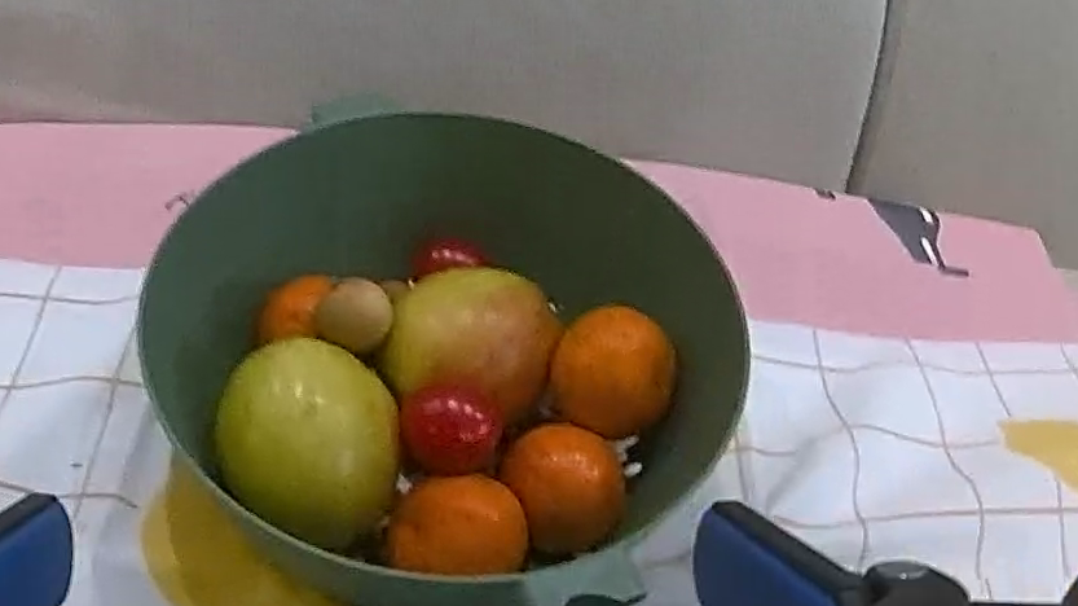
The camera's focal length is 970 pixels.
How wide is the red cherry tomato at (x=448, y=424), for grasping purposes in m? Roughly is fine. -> 0.03 metres
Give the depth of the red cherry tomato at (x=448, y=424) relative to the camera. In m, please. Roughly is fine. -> 0.31 metres
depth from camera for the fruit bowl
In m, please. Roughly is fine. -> 0.38 metres
